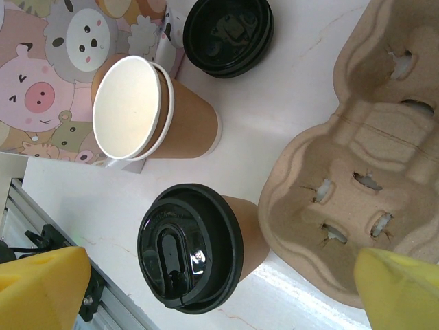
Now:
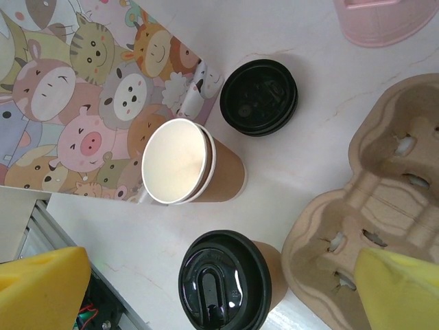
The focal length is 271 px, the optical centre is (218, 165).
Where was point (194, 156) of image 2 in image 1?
[148, 101]
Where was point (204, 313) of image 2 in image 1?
[166, 281]
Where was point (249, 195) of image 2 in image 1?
[225, 148]
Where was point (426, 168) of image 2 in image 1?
[430, 90]
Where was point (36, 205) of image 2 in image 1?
[11, 184]
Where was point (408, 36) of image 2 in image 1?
out of view
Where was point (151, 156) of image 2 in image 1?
[102, 106]
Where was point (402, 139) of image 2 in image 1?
[400, 58]
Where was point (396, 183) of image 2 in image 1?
[393, 107]
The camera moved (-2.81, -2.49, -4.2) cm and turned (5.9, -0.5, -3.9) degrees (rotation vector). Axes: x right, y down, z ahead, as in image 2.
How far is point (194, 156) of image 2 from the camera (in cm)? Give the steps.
Match in image 1: (148, 101)
Lens distortion: small
Without the rotation = (148, 101) rotated by (-5.9, 0.5, 3.9) degrees = (155, 126)
Shift in x = 155 - 194 = -39 px
Pixels from centre = 155 - 218 = -63 px
Depth = (focal length * move right - pixels from centre * move ahead) / shift = (271 * (-2.81) - (-63) * (-4.2)) / (-39) = (-761.51 - 264.6) / (-39) = -1026.11 / (-39) = 26.3 cm
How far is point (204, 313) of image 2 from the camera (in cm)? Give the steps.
Match in image 1: (166, 281)
Lens distortion: small
Without the rotation = (166, 281) rotated by (-5.9, 0.5, 3.9) degrees = (157, 311)
Shift in x = 157 - 204 = -47 px
Pixels from centre = 157 - 218 = -61 px
Depth = (focal length * move right - pixels from centre * move ahead) / shift = (271 * (-2.81) - (-61) * (-4.2)) / (-47) = (-761.51 - 256.2) / (-47) = -1017.71 / (-47) = 21.7 cm
